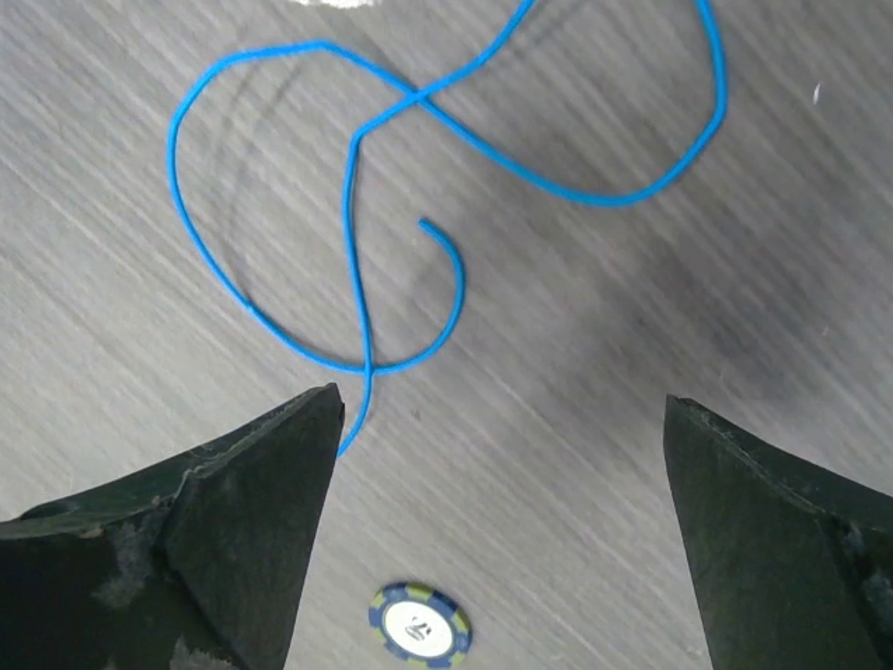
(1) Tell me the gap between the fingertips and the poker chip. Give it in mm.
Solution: 116 millimetres.
